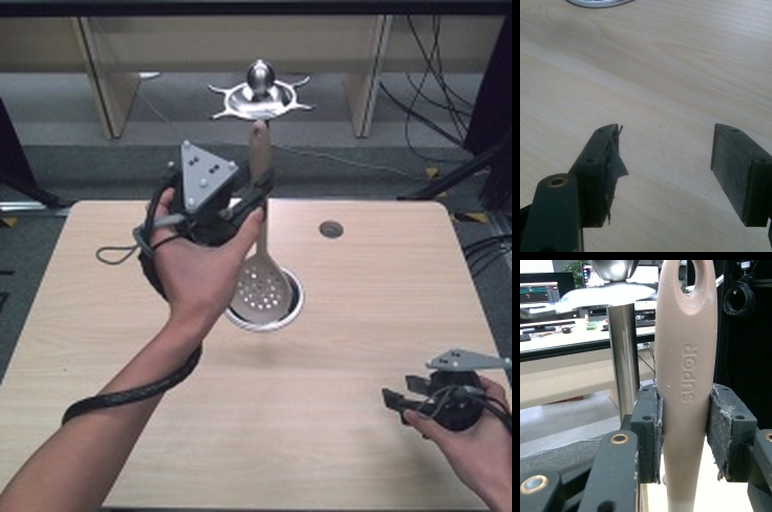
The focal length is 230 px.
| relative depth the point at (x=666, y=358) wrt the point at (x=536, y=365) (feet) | -4.7 |
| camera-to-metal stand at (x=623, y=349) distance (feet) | 0.5 |
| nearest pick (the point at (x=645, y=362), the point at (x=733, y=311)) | point at (x=733, y=311) |
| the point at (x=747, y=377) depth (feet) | 4.7 |
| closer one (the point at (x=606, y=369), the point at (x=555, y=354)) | point at (x=555, y=354) |
